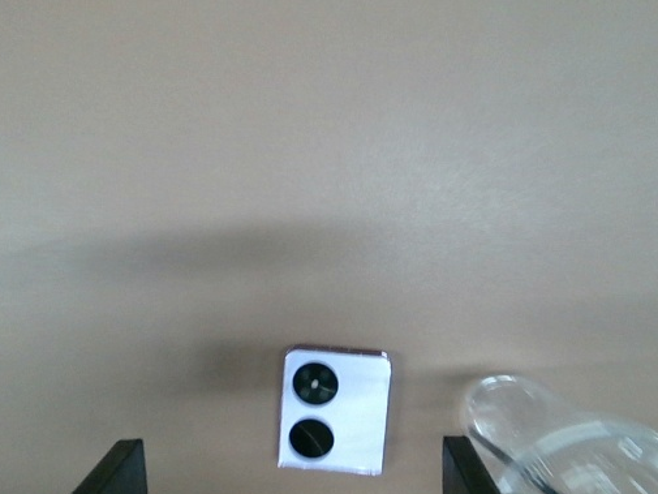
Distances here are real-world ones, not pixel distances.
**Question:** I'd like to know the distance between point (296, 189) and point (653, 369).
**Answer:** 11.2in

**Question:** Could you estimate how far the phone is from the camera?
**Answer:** 13.9in

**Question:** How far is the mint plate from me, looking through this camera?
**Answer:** No mint plate visible

